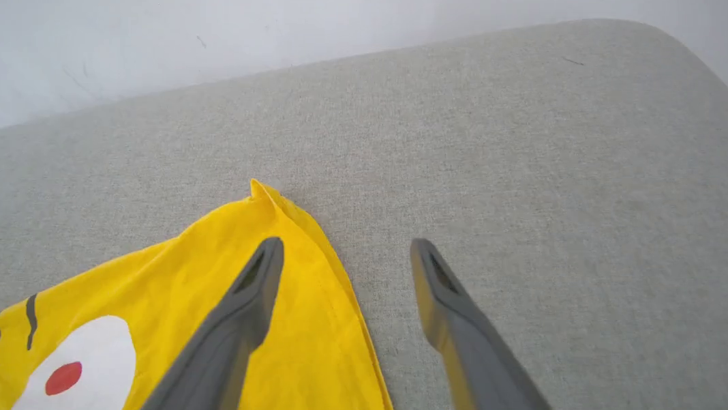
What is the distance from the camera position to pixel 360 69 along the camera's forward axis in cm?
36.4

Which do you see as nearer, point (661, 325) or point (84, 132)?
point (661, 325)

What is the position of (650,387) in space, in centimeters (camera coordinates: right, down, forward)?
(13.8, 8.8, 16.2)

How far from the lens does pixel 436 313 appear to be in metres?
0.08

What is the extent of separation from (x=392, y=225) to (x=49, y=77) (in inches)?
27.46

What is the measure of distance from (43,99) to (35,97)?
1.4 centimetres

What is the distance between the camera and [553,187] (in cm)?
23.2

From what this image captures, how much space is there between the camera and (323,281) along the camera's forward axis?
20.8 cm

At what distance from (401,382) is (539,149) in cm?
19.0

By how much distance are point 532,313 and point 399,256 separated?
8.0 centimetres

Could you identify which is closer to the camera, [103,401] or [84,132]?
[103,401]

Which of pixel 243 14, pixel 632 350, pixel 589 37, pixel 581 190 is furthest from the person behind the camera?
pixel 243 14

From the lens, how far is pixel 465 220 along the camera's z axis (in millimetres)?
225

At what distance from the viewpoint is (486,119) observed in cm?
27.8

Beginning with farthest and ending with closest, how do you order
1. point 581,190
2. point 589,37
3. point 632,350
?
point 589,37 > point 581,190 > point 632,350

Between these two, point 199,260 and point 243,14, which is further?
point 243,14

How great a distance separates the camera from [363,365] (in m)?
0.18

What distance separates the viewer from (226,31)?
0.48m

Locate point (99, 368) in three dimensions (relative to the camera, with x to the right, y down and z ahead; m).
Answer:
(-0.166, 0.102, 0.198)

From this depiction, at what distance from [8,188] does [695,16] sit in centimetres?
88.3

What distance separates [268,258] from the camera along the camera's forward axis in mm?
93

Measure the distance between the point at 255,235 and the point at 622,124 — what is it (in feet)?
0.94

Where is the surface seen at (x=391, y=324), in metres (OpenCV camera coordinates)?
(0.016, 0.068, 0.194)
